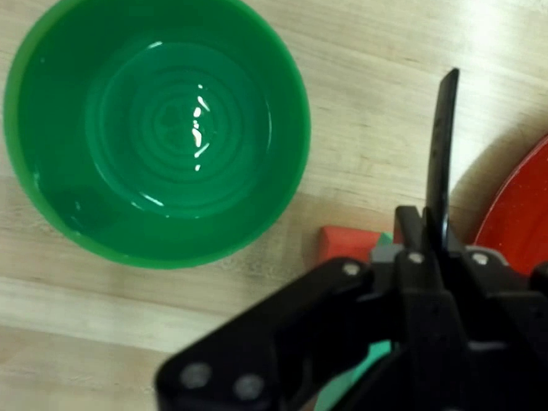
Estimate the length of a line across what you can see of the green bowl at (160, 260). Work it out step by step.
True size: about 12.1 cm
Edge pixels: (4, 120), (310, 120)
Apparent size = 310 - 4 = 306 px
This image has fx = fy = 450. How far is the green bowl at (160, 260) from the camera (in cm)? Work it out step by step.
Distance from the camera = focal length * true size / apparent size = 450 * 12.1 / 306 = 17.8 cm
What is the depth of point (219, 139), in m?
0.231
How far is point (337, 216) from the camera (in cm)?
26.1
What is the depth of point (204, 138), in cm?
23.1
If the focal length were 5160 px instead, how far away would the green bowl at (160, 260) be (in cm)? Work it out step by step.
Distance from the camera = focal length * true size / apparent size = 5160 * 12.1 / 306 = 204.0 cm
